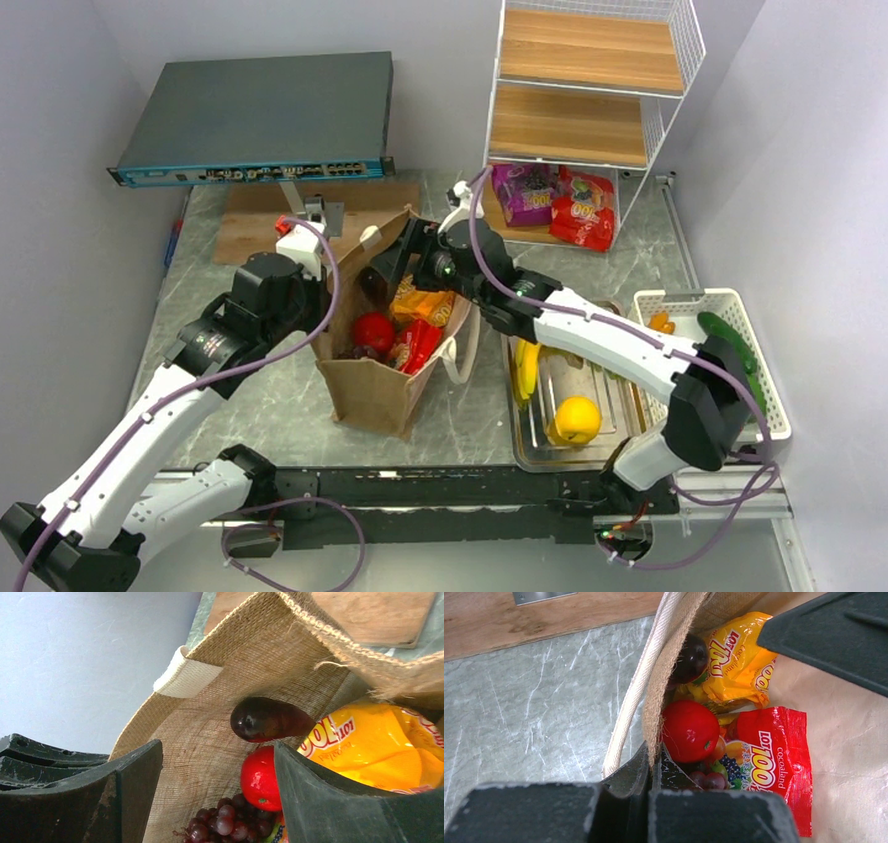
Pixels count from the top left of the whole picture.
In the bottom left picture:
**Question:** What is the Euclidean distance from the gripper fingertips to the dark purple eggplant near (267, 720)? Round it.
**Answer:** 8 cm

